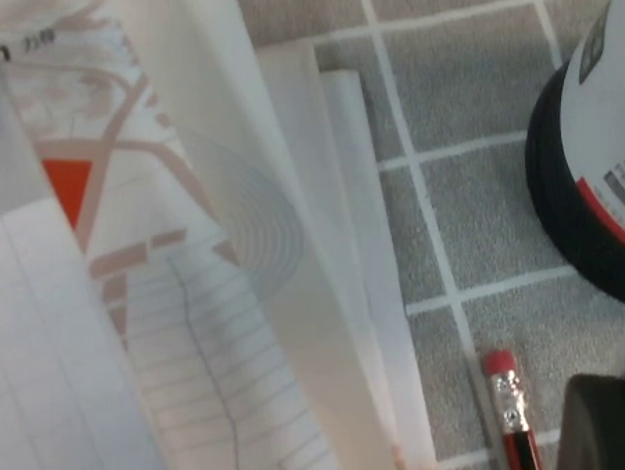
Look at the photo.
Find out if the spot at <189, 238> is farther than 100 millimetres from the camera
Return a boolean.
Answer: true
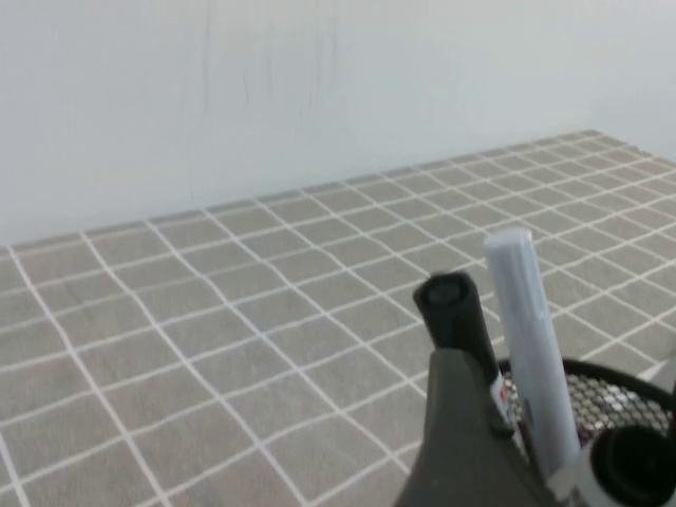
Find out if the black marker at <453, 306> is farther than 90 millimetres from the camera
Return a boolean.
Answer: true
